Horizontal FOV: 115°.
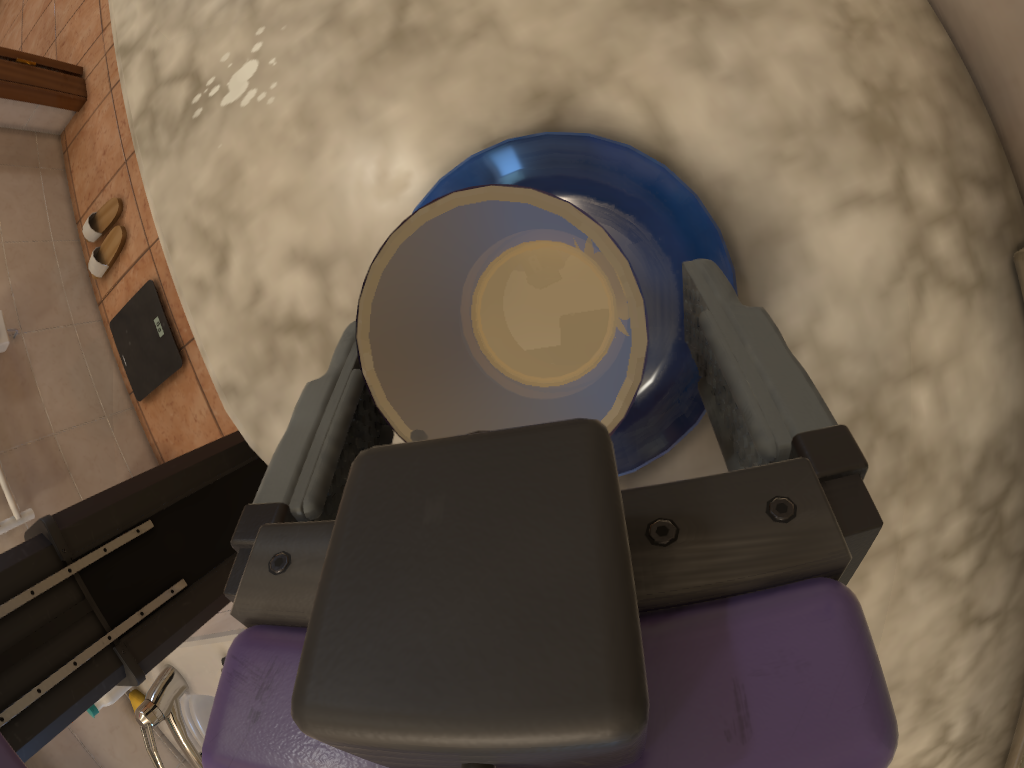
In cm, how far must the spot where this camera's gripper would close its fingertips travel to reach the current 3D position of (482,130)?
10.6

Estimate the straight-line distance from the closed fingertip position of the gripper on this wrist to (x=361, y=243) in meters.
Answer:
0.11

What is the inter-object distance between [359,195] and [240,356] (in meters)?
0.11

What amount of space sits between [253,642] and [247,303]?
8.79 inches

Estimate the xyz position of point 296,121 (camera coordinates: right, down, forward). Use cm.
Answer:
(-11.0, -13.4, 21.9)

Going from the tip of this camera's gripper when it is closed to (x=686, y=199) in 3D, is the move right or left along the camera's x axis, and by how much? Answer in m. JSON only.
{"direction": "right", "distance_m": 0.059}

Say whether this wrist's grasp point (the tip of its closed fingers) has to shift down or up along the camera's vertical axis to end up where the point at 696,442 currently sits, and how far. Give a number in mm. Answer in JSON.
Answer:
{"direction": "down", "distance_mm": 44}

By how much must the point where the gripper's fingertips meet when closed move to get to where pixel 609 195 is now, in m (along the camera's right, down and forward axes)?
(0.033, -0.058, 0.038)

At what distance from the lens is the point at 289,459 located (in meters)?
0.11

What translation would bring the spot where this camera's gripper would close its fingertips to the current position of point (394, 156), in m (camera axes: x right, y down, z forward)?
(-0.060, -0.086, 0.057)

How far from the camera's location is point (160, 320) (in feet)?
4.16

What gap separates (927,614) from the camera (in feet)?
0.67

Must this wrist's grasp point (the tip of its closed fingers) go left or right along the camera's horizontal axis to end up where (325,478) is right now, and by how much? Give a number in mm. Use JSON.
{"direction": "left", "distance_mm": 48}

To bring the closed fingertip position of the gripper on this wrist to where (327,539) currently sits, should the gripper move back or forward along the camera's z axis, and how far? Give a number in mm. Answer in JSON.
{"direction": "back", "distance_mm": 80}

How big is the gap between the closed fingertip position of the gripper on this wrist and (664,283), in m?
0.07

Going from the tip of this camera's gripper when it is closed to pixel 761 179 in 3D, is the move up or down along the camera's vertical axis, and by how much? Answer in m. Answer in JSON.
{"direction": "up", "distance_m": 0.068}

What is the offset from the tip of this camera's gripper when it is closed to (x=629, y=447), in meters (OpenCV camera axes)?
(0.042, 0.044, 0.046)

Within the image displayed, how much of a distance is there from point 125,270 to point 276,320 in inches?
62.48

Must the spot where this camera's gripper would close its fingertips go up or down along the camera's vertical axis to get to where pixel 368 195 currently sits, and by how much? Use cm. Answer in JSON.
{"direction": "up", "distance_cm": 7.0}

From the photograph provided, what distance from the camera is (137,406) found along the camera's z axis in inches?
54.57
